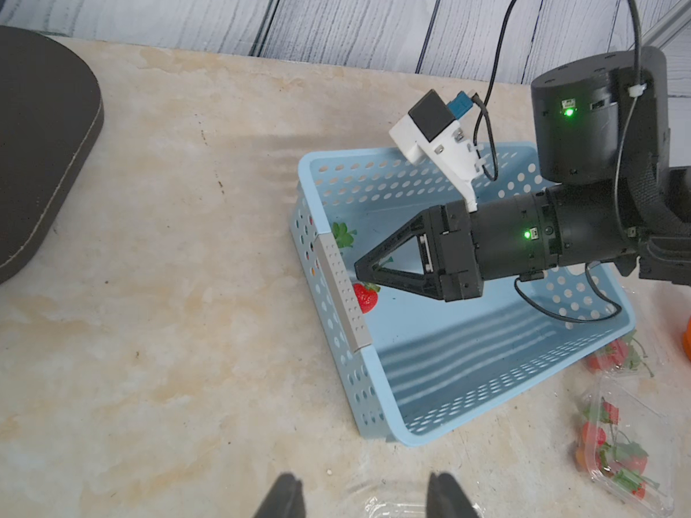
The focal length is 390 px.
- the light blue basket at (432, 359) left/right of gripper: right
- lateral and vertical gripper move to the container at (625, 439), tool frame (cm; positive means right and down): 29.1, 25.7
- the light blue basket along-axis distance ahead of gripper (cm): 21.5
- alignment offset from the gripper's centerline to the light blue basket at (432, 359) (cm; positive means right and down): 7.6, 15.0
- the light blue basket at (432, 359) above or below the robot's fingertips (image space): above
